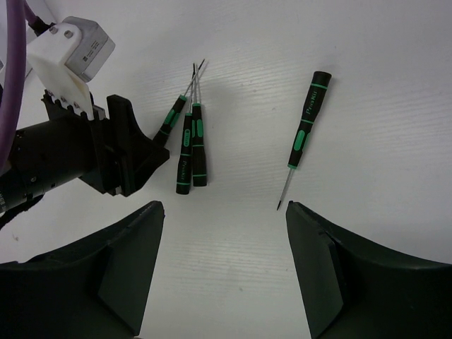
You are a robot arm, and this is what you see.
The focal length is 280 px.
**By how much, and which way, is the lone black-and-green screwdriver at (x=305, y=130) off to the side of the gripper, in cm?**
right by 7.9 cm

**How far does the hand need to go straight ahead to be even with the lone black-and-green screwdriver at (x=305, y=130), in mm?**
125 mm

